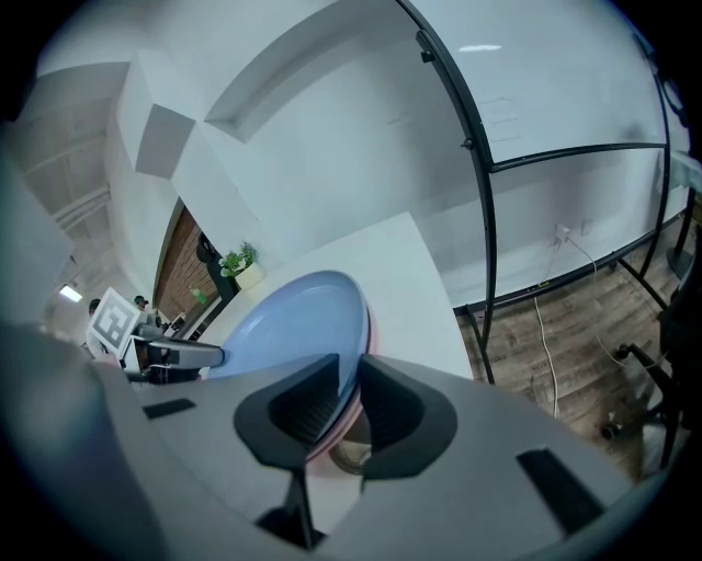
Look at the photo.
<question>The blue plate near [292, 328] is how far from the camera in mm?</question>
<answer>202</answer>
<question>How far off is the point at [409, 164] from whoever took this picture in mm?</question>
<answer>522</answer>
<question>So how far away from us is the point at [451, 244] in this picture in mm?</question>
<answer>655</answer>
